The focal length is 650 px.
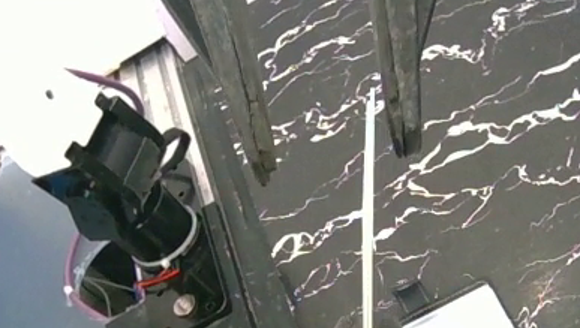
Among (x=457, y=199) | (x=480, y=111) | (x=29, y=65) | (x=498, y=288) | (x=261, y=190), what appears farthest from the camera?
(x=261, y=190)

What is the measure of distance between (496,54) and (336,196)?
0.621 feet

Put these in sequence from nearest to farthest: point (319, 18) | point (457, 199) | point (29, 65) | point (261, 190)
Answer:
point (29, 65) → point (457, 199) → point (261, 190) → point (319, 18)

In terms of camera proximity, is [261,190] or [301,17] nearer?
[261,190]

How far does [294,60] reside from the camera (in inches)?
27.39

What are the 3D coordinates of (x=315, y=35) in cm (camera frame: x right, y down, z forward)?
(3.0, -13.4, 70.8)

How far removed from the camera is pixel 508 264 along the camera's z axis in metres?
0.429

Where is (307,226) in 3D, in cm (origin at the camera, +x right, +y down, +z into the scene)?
(1.6, 5.2, 53.8)

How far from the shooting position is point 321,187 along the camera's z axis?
0.559m

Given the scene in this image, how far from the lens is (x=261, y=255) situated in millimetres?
543

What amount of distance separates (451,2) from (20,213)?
0.505 meters

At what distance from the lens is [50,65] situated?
47.2 centimetres

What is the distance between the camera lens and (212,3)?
0.140m

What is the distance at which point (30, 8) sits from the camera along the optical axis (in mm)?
766

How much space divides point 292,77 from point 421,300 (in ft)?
1.025

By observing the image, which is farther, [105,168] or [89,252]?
[89,252]

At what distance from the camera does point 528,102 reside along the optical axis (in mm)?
515

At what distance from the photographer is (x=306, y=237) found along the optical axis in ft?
1.743

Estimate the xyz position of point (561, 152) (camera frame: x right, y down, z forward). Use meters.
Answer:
(0.203, -0.010, 0.469)

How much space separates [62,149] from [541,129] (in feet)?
1.146

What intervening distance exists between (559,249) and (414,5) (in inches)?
13.14

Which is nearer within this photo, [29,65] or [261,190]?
[29,65]

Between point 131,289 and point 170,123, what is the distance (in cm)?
20.7
